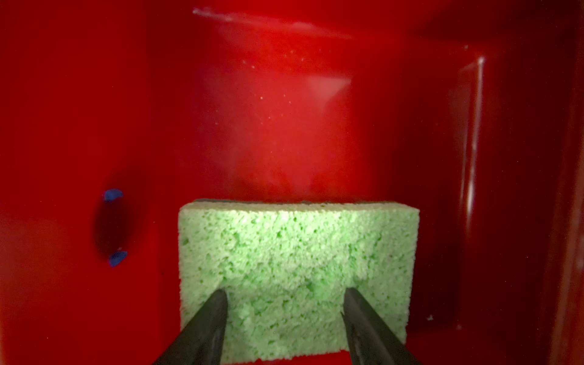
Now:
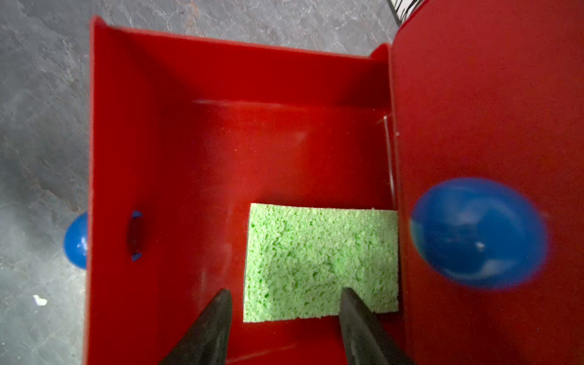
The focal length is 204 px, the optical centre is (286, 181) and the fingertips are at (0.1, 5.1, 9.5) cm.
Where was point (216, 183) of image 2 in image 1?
[215, 150]
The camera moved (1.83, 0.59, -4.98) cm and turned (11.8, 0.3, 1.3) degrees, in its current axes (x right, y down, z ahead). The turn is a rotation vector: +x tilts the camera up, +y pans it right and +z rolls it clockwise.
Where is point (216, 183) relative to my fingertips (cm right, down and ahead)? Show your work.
Same point in image 1: (215, 150)
Lens distortion: small, but non-square pixels can throw off triangulation
Estimated depth: about 15.3 cm
Right of the camera = (x - centre x) * depth / focal length = (216 - 286) * 15.3 / 204 = -5.2 cm
Down from the camera = (y - centre y) * depth / focal length = (183 - 181) * 15.3 / 204 = 0.1 cm
Offset = (right, down, depth) - fingertips = (-5.2, 0.1, 15.3) - (0.1, 5.1, 9.5) = (-5.3, -5.0, 5.8) cm
If I closed now, would that point be between the fingertips? no
